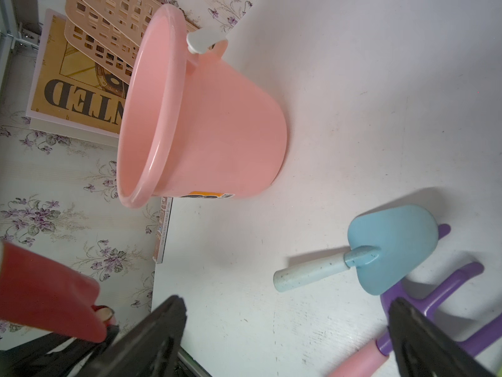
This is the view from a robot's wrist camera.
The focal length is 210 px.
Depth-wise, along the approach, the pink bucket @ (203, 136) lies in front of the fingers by 0.15 m.
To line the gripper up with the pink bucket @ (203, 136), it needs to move 0.08 m left.
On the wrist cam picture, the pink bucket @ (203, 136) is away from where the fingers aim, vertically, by 0.03 m up.
